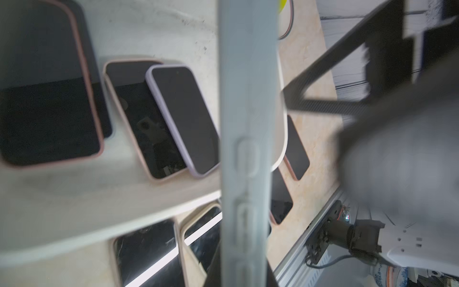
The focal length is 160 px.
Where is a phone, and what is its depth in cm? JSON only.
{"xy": [171, 81], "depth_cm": 23.0}
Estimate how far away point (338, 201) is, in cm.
49.4
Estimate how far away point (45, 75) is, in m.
0.157
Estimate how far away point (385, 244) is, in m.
0.328
